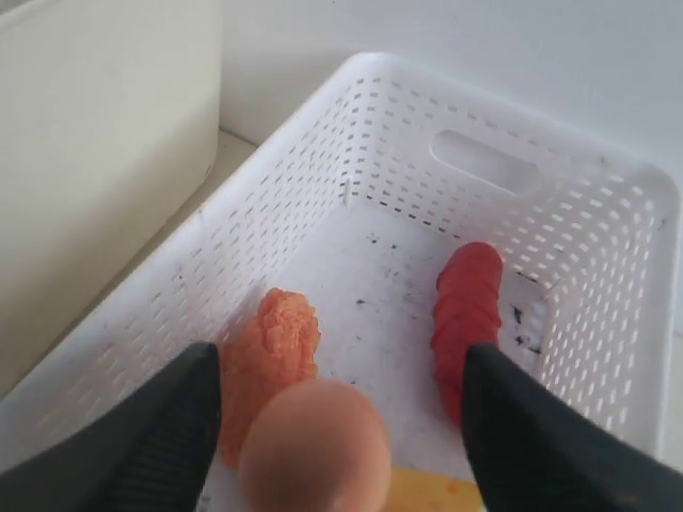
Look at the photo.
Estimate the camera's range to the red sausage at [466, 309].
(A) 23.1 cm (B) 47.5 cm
A

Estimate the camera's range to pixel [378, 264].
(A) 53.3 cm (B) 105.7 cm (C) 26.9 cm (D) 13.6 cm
C

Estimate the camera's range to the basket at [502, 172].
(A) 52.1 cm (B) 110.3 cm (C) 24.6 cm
C

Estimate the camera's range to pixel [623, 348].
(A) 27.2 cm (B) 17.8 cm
B

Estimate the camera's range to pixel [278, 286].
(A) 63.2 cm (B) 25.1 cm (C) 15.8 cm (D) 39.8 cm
B

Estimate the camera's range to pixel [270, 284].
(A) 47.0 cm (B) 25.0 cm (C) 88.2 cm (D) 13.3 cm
B

